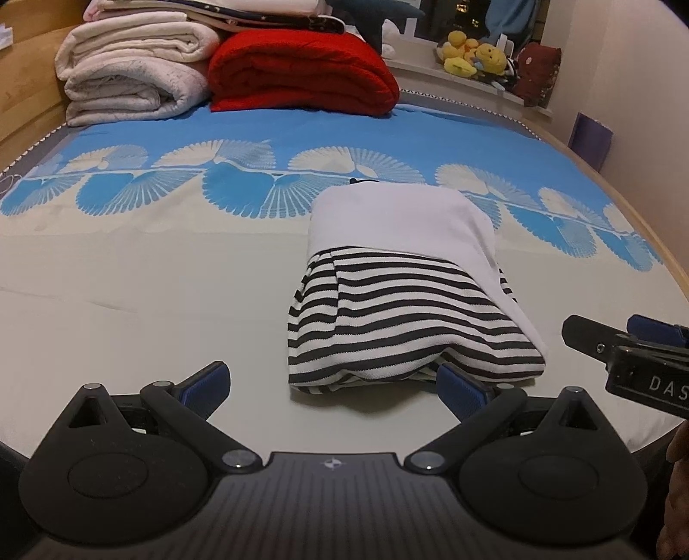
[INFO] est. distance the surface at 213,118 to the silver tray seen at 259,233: Not in the image
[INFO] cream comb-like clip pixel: Not in view
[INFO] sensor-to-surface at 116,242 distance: 0.386 m
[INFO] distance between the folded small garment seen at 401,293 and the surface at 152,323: 0.261 m
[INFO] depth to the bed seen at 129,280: 0.341 m
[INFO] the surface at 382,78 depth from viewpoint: 0.791 m
